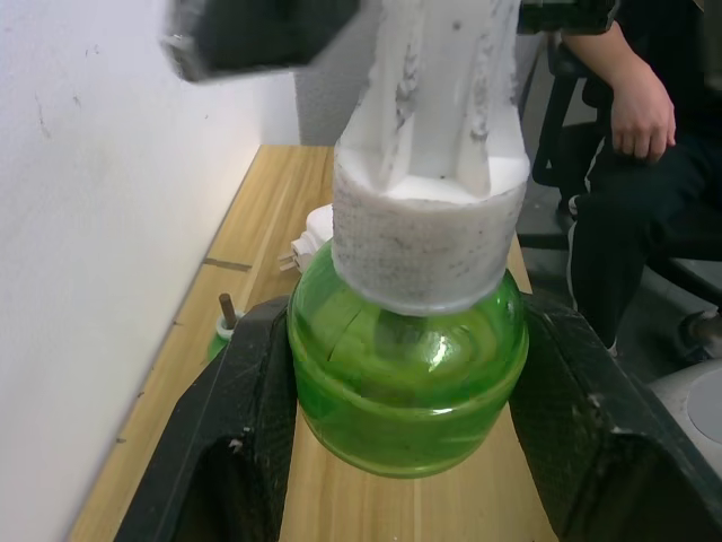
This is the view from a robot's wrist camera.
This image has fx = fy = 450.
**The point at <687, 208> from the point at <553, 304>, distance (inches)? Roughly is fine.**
The real-world distance between the point at <687, 208> and the point at <553, 304> is approximately 38 in.

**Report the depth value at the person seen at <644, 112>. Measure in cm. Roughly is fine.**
From the viewpoint of this photo, the person seen at <644, 112> is 75 cm away.

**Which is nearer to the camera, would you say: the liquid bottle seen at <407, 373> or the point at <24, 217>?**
Between the liquid bottle seen at <407, 373> and the point at <24, 217>, the lens is nearest to the liquid bottle seen at <407, 373>.

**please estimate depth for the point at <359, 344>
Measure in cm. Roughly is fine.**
The point at <359, 344> has a depth from the camera of 7 cm.

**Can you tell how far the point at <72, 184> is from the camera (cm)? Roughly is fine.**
The estimated depth of the point at <72, 184> from the camera is 24 cm.

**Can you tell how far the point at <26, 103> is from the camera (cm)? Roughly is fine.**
The depth of the point at <26, 103> is 21 cm.

